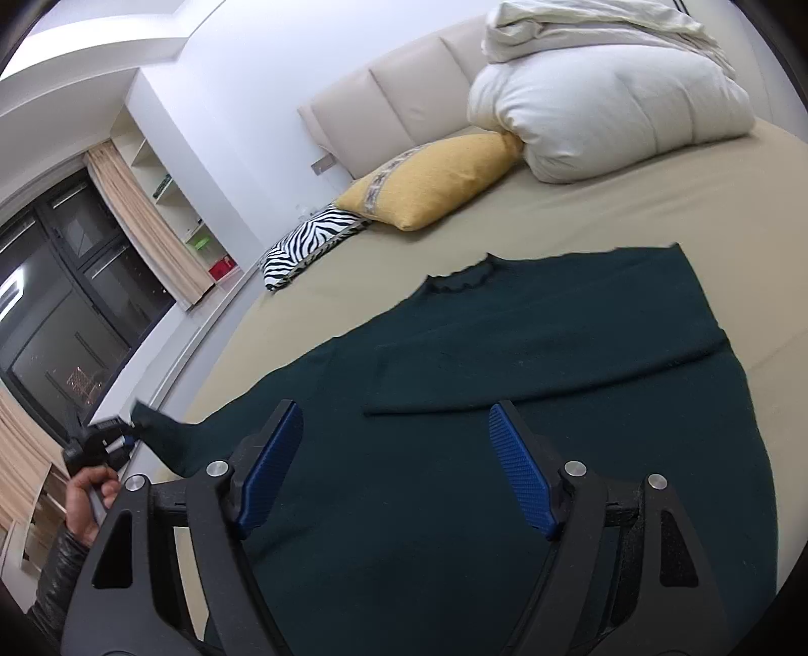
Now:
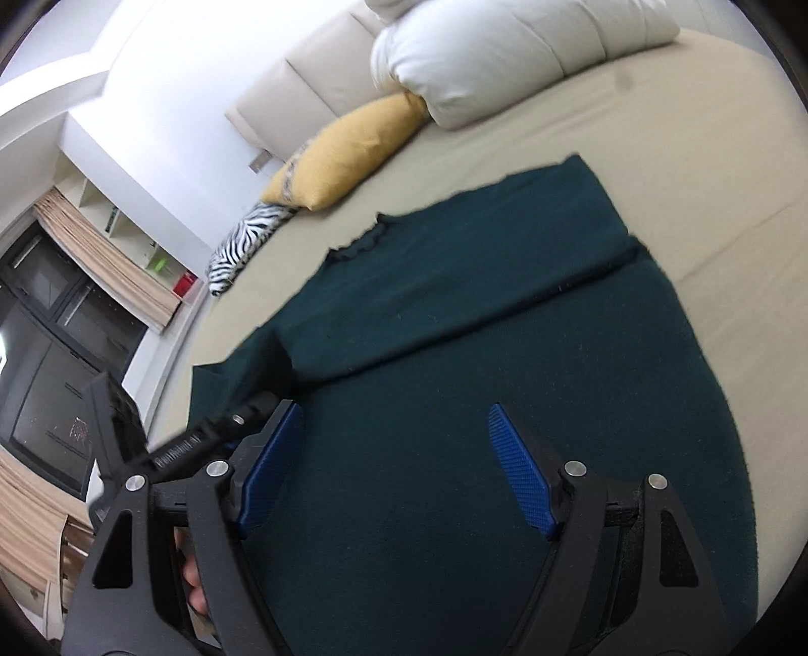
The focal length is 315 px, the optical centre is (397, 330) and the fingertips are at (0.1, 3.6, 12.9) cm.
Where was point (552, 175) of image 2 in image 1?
[656, 260]
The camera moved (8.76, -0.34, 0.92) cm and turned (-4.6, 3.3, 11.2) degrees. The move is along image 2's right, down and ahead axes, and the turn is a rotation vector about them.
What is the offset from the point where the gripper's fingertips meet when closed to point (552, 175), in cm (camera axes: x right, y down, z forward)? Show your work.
Match in image 1: (656, 260)
Lens distortion: too large to triangulate
Estimated depth ~ 21.4 cm
Right of the camera ~ 12.8 cm
Down from the camera ~ -12.8 cm
From the fingertips = (right, down, depth) - fingertips = (12.8, -12.8, 21.4) - (0.1, 3.6, 12.9) = (12.7, -16.4, 8.5) cm
Would closing now pinch that exact spot? no
